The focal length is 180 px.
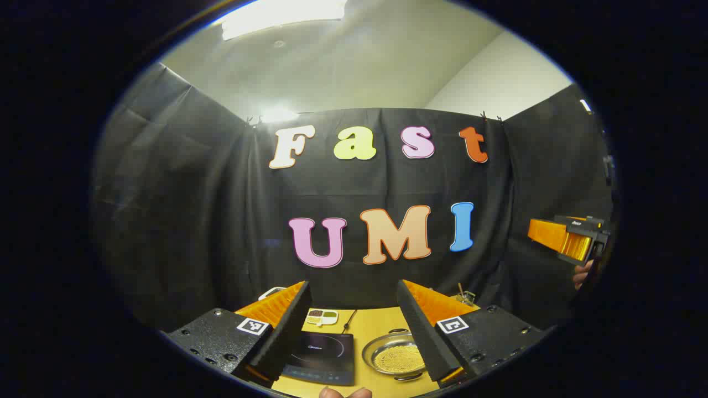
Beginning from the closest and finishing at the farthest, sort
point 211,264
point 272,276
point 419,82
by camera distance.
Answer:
point 211,264 < point 272,276 < point 419,82

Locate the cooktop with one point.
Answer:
[323,356]

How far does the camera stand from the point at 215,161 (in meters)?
0.695

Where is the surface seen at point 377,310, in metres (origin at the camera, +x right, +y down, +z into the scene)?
(0.114, 0.638, 0.738)

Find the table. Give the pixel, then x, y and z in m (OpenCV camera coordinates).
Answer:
[376, 323], at (0.096, 0.632, 0.617)

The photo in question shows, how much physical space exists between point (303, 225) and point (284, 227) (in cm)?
11.2

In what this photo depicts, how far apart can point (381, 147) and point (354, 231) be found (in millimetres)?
483

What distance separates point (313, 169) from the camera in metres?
0.850

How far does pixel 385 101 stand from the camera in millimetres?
1694

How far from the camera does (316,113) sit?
0.900 metres

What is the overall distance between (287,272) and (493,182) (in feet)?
3.987

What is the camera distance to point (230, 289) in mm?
645

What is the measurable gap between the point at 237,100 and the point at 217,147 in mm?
1601

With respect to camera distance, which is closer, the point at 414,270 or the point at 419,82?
the point at 414,270

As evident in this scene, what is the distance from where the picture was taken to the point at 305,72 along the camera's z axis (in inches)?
51.32

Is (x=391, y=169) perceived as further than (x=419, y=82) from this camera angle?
No

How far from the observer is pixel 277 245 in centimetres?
80.8

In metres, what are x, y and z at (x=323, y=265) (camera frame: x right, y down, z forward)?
(-0.150, 0.345, 0.783)

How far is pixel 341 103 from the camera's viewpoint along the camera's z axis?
1.681 m
